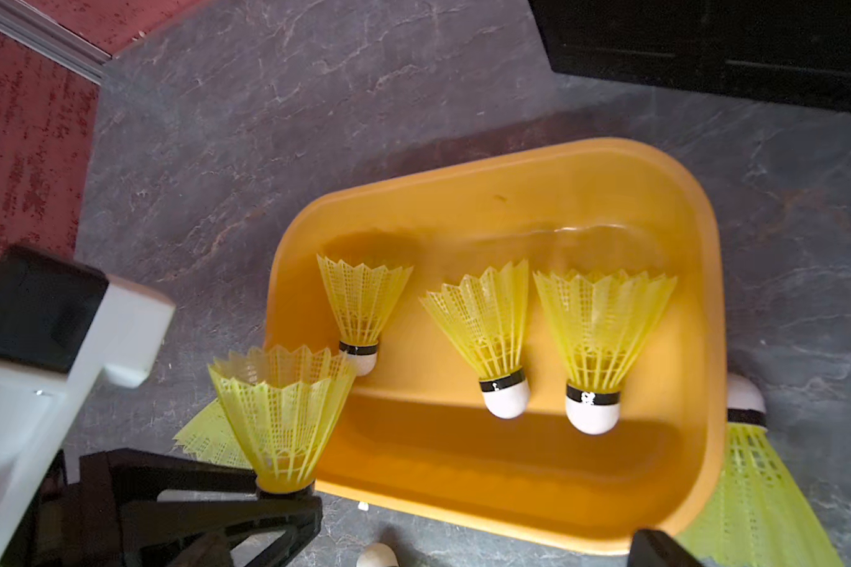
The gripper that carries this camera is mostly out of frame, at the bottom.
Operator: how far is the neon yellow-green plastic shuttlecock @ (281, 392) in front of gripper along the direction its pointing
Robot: 8.2cm
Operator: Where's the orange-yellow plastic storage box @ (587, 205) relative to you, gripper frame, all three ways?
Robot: right: 8.5cm, up: 3.8cm, forward: 16.9cm
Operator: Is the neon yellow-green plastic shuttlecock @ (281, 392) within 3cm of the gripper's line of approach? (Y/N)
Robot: N
